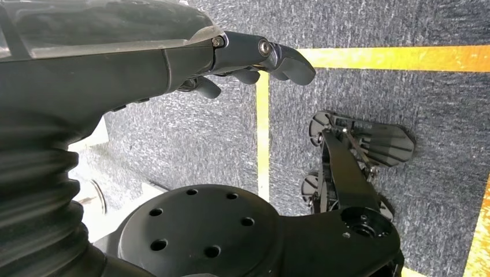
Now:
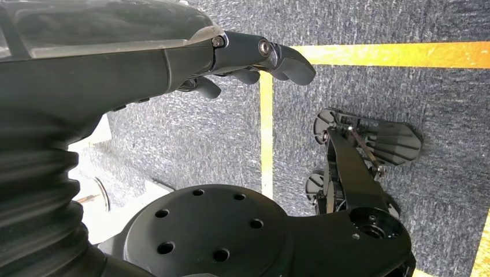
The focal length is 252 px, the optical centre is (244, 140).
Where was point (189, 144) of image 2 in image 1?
[186, 146]
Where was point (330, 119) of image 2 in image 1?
[325, 121]
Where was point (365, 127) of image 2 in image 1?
[359, 129]
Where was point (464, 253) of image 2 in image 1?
[457, 253]
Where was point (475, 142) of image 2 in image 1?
[466, 143]
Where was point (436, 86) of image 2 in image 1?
[428, 89]
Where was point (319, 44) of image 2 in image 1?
[314, 47]
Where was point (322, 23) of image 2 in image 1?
[317, 27]
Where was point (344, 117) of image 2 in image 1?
[339, 119]
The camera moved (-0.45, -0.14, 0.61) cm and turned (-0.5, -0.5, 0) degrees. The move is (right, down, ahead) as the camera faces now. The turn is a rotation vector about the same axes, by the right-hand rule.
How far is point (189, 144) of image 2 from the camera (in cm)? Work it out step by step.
Same point in image 1: (186, 146)
Lens distortion: small
With the camera's turn undone = (186, 146) rotated by (0.5, 0.5, 0) degrees = (188, 144)
Parallax in x = 188 - 189 = -1 px, too small to triangulate
Depth ~ 117.2 cm
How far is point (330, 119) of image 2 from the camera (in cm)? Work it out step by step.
Same point in image 1: (325, 121)
Lens distortion: small
With the camera's turn undone = (325, 121) rotated by (0.5, 0.5, 0) degrees = (327, 119)
Parallax in x = 327 - 330 = -3 px, too small to triangulate
Depth ~ 67.0 cm
